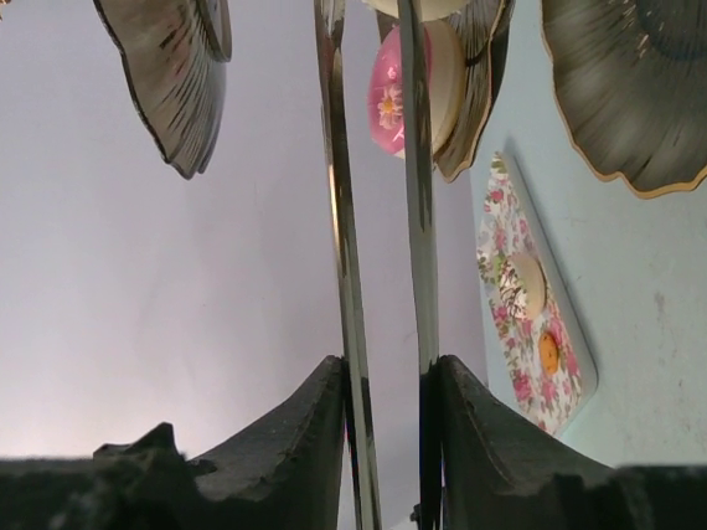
Q: The pink doughnut seen at (445, 71) closer than 0.3 metres to the fingertips? (yes/no)
A: Yes.
